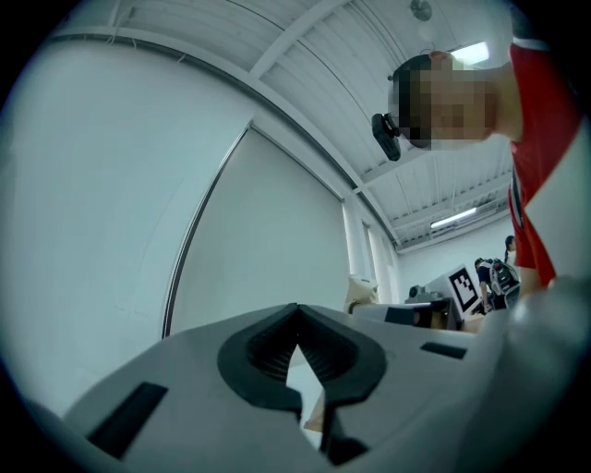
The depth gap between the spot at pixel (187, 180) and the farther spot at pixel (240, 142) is 46.6cm.
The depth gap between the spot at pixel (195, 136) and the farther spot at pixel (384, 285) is 145.1cm.
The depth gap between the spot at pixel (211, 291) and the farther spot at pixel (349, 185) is 131.0cm.
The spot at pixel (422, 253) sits 325.2cm from the camera.
